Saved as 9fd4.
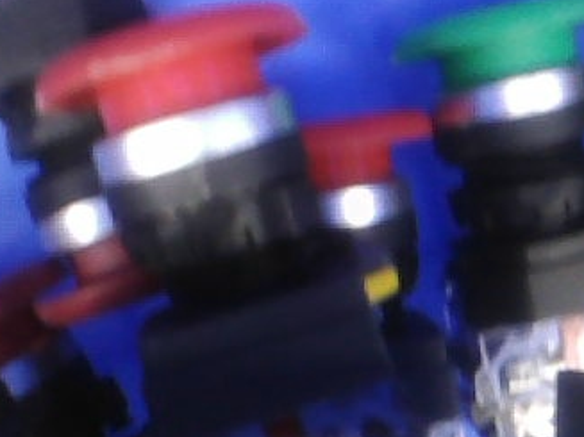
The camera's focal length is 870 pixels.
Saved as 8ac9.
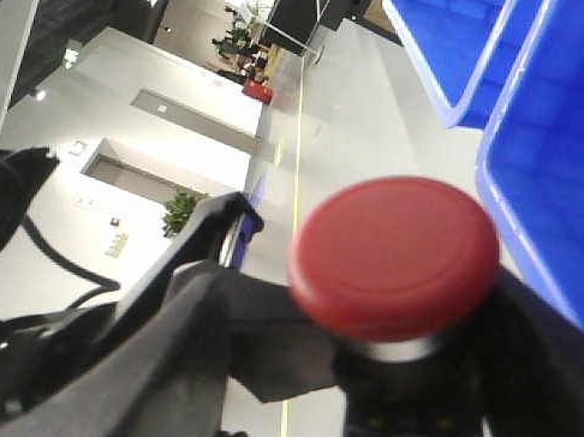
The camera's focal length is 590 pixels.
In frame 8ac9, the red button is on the right.
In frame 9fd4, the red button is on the left.
